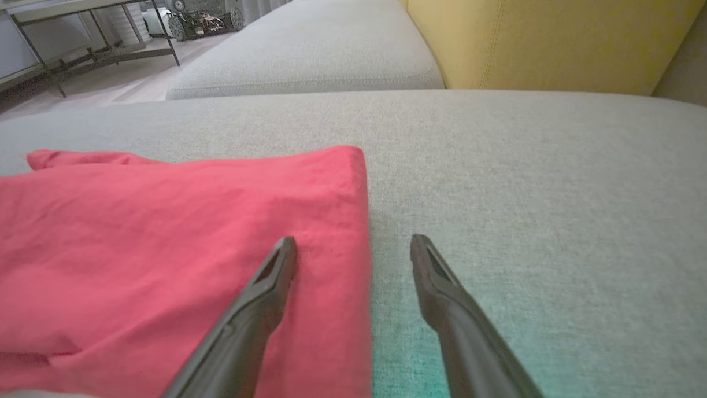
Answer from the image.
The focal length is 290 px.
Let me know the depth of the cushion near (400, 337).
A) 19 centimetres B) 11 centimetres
B) 11 centimetres
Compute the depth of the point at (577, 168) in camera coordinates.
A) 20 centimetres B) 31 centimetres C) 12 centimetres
A) 20 centimetres
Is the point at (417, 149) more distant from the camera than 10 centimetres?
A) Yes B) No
A) Yes
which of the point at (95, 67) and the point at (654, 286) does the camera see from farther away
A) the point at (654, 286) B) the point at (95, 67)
B) the point at (95, 67)
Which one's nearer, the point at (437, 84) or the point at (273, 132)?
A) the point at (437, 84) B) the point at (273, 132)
B) the point at (273, 132)
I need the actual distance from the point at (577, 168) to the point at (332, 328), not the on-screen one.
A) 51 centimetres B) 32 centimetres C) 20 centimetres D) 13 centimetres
C) 20 centimetres
